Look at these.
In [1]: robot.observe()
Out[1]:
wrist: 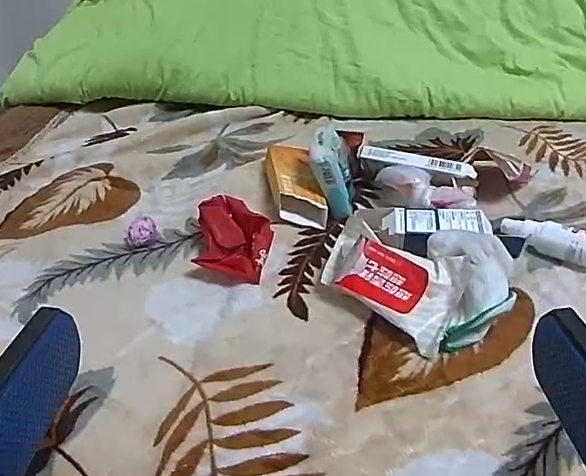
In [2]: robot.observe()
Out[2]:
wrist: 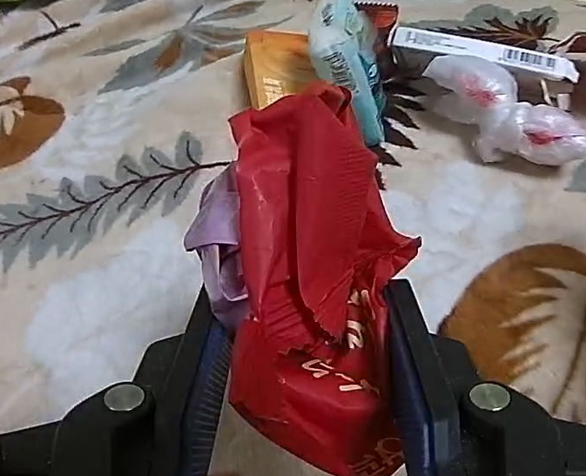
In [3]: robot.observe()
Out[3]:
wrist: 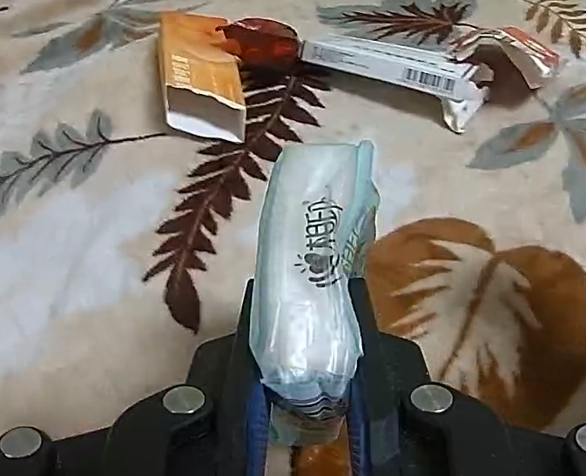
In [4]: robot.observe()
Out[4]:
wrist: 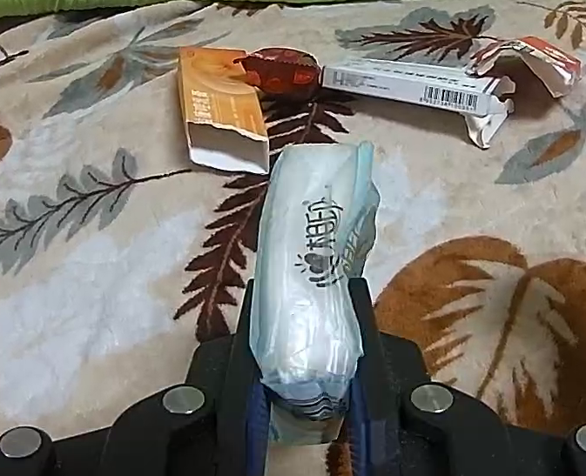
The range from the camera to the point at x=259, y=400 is 88 mm.
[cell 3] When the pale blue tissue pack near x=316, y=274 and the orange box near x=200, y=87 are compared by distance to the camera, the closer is the pale blue tissue pack.
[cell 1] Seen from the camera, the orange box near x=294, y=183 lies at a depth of 493 mm.
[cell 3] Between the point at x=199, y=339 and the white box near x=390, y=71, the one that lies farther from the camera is the white box near x=390, y=71.
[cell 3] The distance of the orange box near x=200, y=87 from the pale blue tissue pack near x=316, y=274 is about 205 mm.
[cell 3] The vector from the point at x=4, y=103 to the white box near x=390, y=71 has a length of 263 mm.
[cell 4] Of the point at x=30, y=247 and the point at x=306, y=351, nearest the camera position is the point at x=306, y=351.
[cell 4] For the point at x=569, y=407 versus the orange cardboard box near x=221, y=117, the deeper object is the orange cardboard box near x=221, y=117.
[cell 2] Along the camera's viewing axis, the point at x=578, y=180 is 266 mm out.
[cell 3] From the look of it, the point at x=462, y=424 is 76 mm from the camera.
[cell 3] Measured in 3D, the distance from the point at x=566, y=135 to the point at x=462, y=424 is 283 mm.
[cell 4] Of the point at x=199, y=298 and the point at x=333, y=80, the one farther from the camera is the point at x=333, y=80.
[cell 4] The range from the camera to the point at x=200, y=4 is 492 mm.
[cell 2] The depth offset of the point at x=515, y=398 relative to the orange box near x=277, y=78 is -211 mm.
